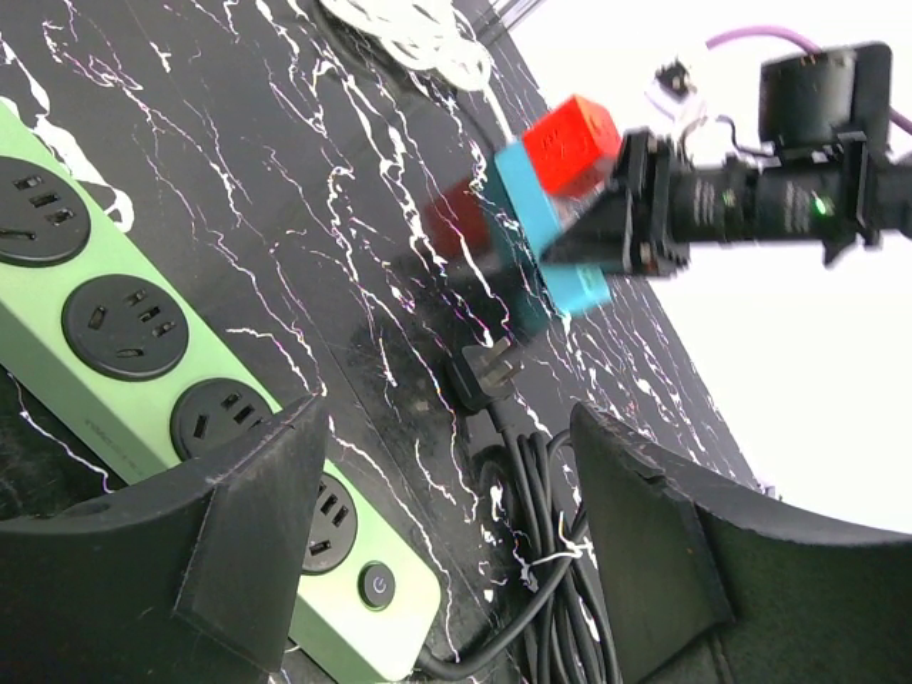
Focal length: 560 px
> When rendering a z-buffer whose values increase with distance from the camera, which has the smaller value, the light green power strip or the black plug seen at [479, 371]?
the light green power strip
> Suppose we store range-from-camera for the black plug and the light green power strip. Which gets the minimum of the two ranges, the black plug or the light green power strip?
the light green power strip
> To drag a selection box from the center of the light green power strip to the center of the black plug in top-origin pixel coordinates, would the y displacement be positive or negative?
negative
